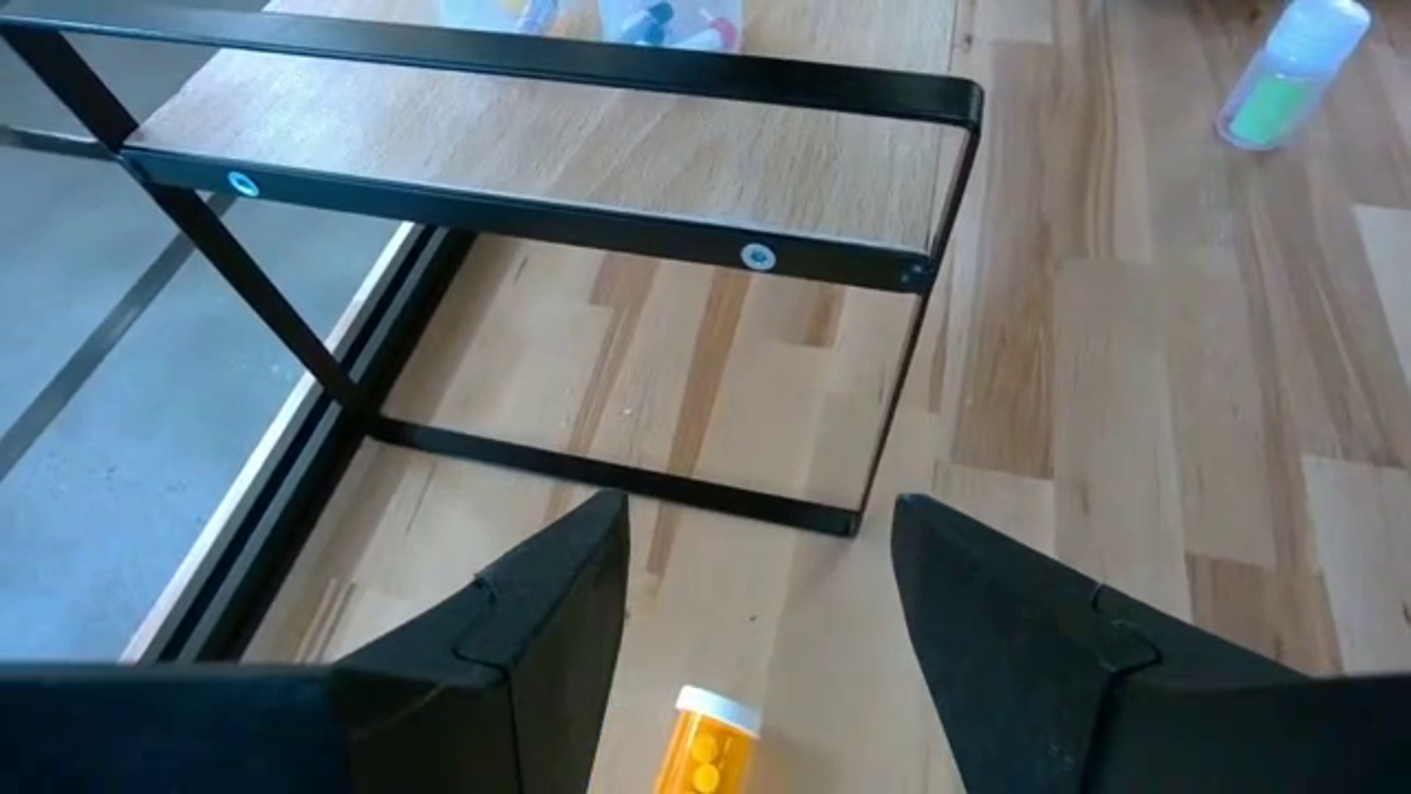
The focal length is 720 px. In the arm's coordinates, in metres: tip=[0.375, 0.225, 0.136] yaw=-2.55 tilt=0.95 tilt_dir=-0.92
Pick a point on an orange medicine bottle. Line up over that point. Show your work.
Orange medicine bottle: pixel (717, 724)
Going straight down, the gripper lands at: (785, 715)
Offset right in the image ≈ -0.020 m
Offset up in the image ≈ -0.005 m
Image right, in the arm's axes = (cos(yaw), sin(yaw)) = (cos(-2.55), sin(-2.55)) = (-0.830, -0.558)
Image up, in the arm's axes = (-sin(yaw), cos(yaw)) = (0.558, -0.830)
Move = offset right × image right + offset up × image up = -0.020 × (-0.830, -0.558) + (-0.005) × (0.558, -0.830) = (0.014, 0.015) m
Target = tip + move = (0.375, 0.225) + (0.014, 0.015) = (0.389, 0.240) m
Distance to move = √(0.014² + 0.015²) = 0.021 m
Lined up to begin with (within 0.02 m)? 0.021 ≥ 0.02, so no
